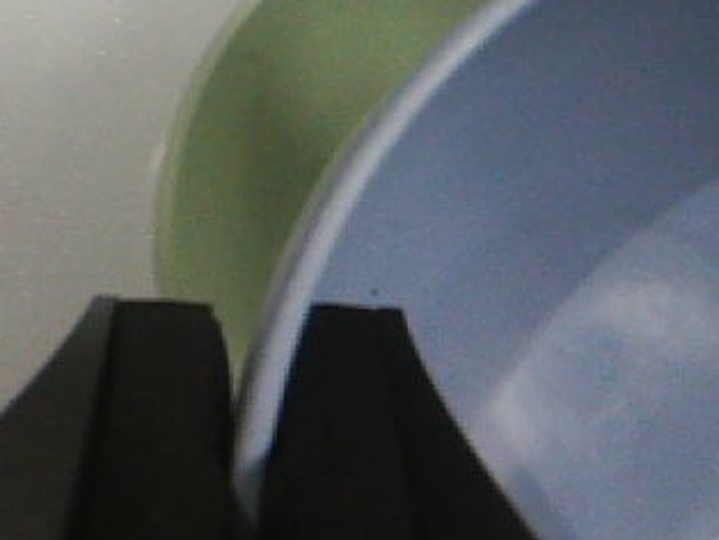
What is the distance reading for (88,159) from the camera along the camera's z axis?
24.7 cm

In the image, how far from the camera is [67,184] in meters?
0.246

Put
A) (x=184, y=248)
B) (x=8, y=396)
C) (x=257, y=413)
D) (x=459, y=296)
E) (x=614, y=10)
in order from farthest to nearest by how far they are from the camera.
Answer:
(x=8, y=396) → (x=184, y=248) → (x=459, y=296) → (x=614, y=10) → (x=257, y=413)

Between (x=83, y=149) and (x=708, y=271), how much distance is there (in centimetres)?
13.9

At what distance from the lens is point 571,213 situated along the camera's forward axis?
0.160 m

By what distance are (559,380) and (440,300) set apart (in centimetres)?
2.3

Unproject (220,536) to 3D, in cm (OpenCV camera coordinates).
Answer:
(-1.0, 1.9, 8.2)

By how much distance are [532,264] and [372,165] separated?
0.046 metres

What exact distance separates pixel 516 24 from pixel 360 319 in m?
0.040

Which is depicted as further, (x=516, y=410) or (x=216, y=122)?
(x=216, y=122)

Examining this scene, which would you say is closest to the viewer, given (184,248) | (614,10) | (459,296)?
(614,10)

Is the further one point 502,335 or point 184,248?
point 184,248

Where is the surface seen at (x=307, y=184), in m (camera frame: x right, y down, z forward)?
(-0.011, -0.018, 0.233)

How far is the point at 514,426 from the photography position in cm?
16.5

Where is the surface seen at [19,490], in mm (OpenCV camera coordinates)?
(-24, 15, 80)

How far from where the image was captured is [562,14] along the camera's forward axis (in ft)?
0.429

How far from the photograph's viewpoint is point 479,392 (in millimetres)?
163

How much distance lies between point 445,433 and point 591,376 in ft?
0.244

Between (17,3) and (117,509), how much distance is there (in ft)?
0.614

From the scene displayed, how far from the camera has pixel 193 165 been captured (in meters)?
0.194

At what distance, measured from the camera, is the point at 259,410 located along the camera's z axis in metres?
0.101

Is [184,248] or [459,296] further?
[184,248]

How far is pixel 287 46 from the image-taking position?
0.212 meters
